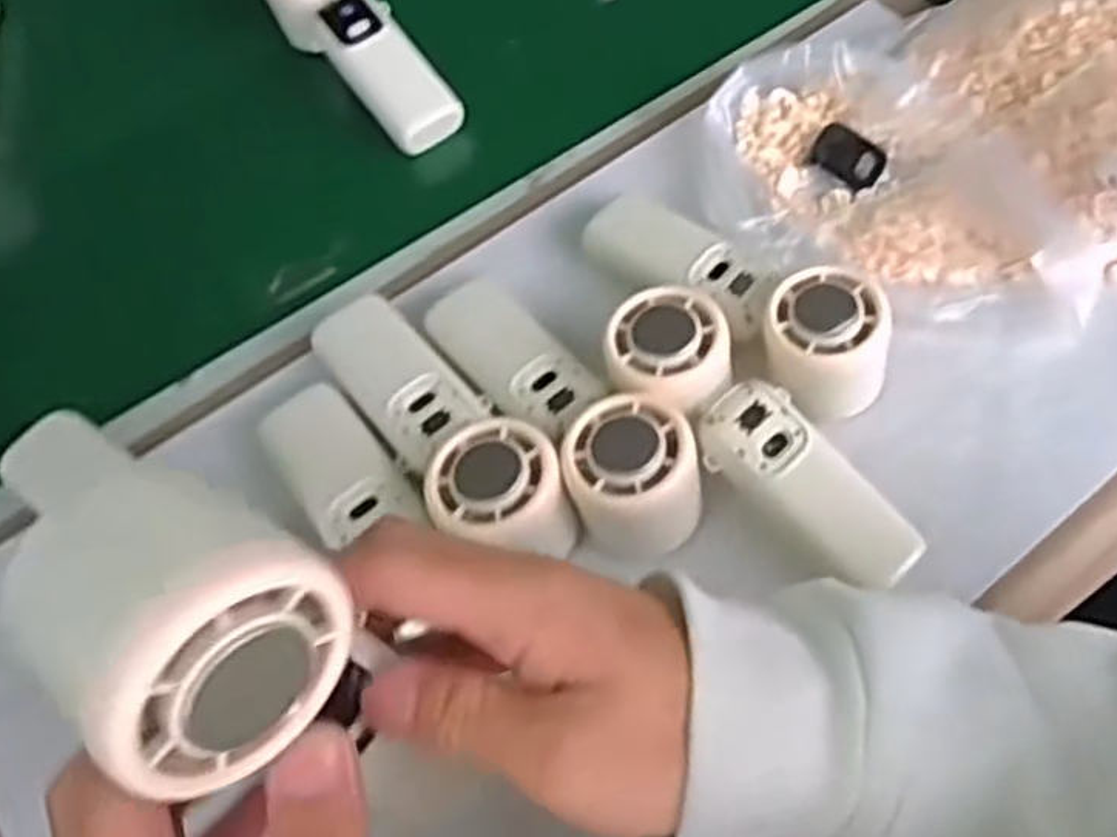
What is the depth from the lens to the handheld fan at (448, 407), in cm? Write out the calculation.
Edge pixels: (368, 296), (553, 557)
Real size across the line of sight ≈ 14.8 cm
Apparent size = sqrt((553 - 368)^2 + (557 - 296)^2) = 320 px
Focal length ≈ 1030 px
Depth = focal length * real size / apparent size = 1030 * 14.8 / 320 = 47.6 cm
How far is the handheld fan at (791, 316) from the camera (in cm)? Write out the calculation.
Edge pixels: (613, 201), (880, 395)
Real size across the line of sight ≈ 16.1 cm
Apparent size = sqrt((880 - 613)^2 + (395 - 201)^2) = 330 px
Depth = focal length * real size / apparent size = 1030 * 16.1 / 330 = 50.3 cm
